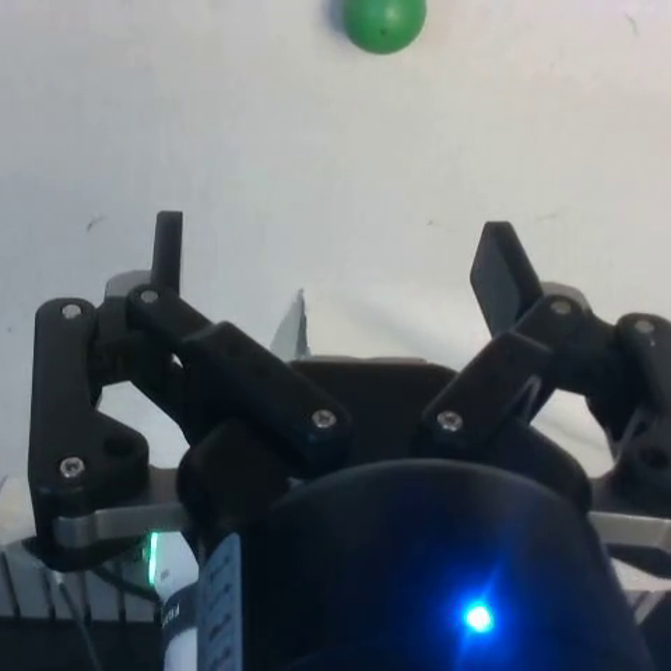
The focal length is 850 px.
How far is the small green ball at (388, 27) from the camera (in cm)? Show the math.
Real size ≈ 3.8 cm
Opposite edges: (345, 27), (421, 27)
Apparent size = 421 - 345 = 76 px
Distance = focal length · real size / apparent size = 850 · 3.8 / 76 = 42.5 cm
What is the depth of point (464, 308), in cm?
62.1
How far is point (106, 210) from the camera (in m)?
0.57
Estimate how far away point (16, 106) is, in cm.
51.8
